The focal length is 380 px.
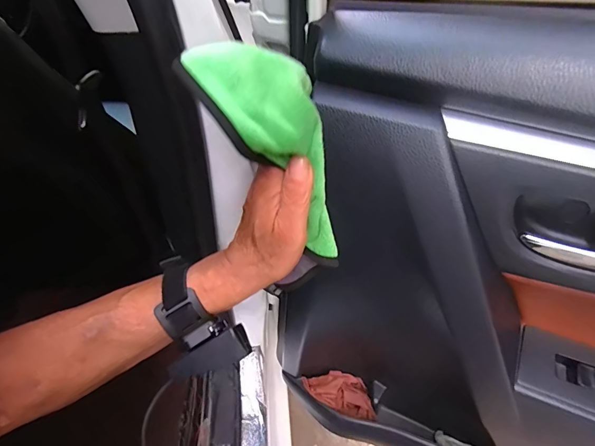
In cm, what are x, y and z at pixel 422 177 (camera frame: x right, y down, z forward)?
(9.0, -3.2, 27.5)

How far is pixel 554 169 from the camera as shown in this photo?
0.25 m

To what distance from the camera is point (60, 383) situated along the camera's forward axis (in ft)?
0.95

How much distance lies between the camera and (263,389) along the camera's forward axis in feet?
2.40

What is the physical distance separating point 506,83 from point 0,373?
0.40m

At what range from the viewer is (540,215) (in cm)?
29.6

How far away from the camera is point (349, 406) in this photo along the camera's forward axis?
58.4cm

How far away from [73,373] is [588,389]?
1.413ft

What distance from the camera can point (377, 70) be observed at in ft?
0.87

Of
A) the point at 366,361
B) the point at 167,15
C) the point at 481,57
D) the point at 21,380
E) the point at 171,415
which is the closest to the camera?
the point at 481,57

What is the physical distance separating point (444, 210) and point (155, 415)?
637mm

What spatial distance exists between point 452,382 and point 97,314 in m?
0.52

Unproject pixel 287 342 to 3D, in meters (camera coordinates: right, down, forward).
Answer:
(-0.016, 0.189, 0.603)

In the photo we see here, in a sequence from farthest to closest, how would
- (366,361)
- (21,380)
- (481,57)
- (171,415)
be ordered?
(171,415), (366,361), (21,380), (481,57)

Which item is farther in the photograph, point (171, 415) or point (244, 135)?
point (171, 415)

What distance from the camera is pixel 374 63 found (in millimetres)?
266

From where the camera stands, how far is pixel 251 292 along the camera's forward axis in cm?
32.3

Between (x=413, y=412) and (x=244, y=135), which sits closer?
(x=244, y=135)

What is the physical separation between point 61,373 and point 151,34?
28.5cm

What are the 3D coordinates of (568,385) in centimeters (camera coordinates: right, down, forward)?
(24.0, 14.4, 33.9)

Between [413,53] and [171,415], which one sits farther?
[171,415]

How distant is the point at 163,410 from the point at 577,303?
66.3 cm

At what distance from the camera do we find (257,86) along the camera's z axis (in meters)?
0.25
